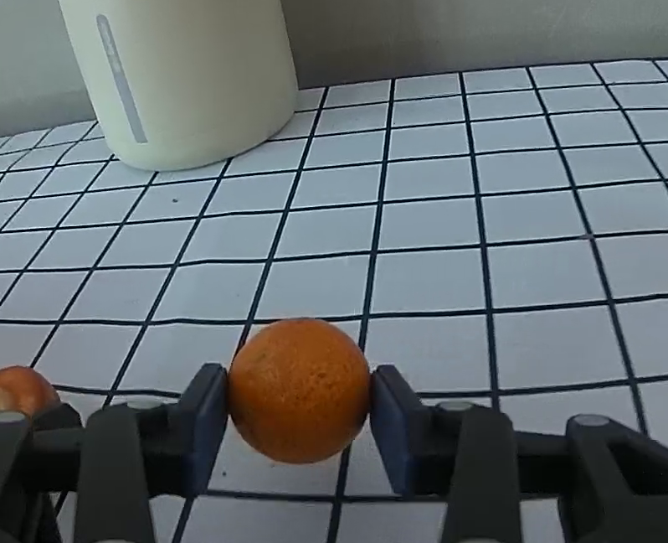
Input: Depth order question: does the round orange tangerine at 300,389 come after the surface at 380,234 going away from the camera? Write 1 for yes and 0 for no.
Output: 0
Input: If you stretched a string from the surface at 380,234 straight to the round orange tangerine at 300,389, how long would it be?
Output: The vector from the surface at 380,234 to the round orange tangerine at 300,389 has a length of 16.3cm.
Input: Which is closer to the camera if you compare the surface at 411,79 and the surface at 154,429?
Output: Measured from the camera, the closer of the surface at 411,79 and the surface at 154,429 is the surface at 154,429.
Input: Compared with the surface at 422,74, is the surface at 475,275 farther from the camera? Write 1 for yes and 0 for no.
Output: 0
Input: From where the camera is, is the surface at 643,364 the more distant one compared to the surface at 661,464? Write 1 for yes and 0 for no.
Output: 1
